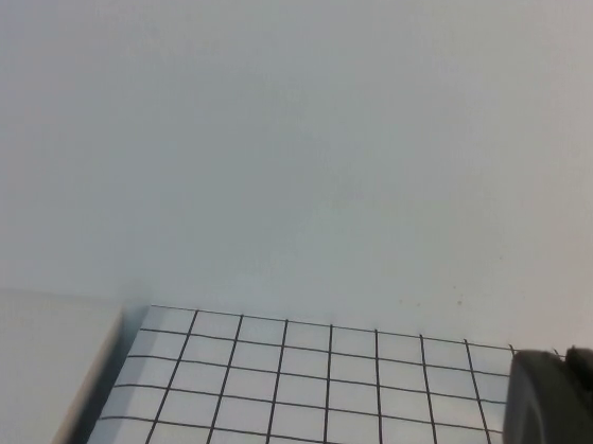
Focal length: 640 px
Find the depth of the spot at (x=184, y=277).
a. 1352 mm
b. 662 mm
b
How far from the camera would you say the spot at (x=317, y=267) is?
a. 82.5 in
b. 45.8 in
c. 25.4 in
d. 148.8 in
c
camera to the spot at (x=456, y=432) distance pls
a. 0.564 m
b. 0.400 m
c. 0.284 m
a
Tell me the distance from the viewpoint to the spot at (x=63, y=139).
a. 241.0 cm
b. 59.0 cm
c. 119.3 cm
b
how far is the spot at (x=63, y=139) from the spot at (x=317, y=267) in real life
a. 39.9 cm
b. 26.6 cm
b
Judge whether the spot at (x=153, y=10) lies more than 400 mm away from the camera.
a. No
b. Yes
b
